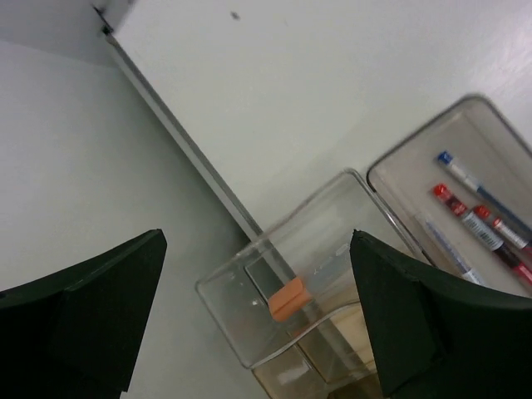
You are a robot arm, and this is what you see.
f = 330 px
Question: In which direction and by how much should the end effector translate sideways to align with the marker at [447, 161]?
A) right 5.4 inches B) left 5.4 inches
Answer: A) right 5.4 inches

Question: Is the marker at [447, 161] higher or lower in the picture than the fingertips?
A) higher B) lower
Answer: A) higher

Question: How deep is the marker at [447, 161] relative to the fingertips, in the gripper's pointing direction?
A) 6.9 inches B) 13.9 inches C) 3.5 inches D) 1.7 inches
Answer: C) 3.5 inches

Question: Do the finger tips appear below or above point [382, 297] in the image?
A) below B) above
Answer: B) above

